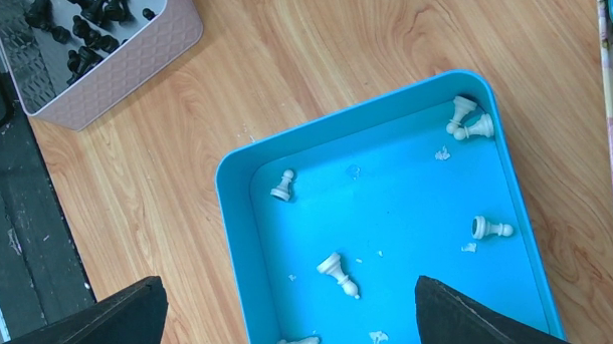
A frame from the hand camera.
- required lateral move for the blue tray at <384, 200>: Right.
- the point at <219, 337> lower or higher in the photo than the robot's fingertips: Lower.
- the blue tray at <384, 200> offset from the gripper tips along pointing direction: 5.5 inches.
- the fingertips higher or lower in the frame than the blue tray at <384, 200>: Lower.
